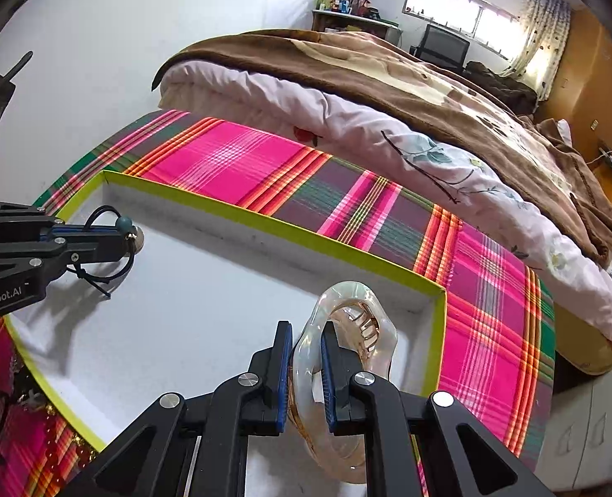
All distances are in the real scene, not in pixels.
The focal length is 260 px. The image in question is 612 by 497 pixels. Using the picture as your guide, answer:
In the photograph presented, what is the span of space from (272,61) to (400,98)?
348mm

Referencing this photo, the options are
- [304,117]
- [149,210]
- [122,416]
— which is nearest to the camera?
[122,416]

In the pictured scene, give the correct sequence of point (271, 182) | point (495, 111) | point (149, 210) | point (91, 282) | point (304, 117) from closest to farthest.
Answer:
point (91, 282), point (149, 210), point (271, 182), point (304, 117), point (495, 111)

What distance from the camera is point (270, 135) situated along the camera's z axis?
263 millimetres

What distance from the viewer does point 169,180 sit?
0.683 ft

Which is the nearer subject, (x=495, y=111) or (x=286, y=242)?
(x=286, y=242)

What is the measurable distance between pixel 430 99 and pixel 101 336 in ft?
2.908

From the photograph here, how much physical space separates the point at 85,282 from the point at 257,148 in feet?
0.663

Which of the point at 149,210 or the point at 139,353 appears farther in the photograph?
the point at 149,210

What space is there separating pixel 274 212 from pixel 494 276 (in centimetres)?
20.5

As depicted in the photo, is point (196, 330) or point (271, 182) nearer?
point (196, 330)

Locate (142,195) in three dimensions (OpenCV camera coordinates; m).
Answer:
(-0.126, -0.043, 0.166)

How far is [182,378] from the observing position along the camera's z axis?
0.375 ft

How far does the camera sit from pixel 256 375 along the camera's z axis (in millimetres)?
77

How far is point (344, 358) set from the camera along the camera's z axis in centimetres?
9.0

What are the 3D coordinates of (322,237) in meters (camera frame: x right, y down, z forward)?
(0.009, -0.006, 0.142)

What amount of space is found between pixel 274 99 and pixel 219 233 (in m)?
0.454

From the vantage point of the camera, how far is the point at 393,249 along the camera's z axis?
0.618 feet

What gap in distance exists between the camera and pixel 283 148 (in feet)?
0.820

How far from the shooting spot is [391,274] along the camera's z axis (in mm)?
140

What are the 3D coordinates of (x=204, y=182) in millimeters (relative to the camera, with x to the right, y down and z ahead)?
(-90, -60, 209)

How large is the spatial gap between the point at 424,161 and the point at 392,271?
0.368 metres

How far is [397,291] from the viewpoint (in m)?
0.143
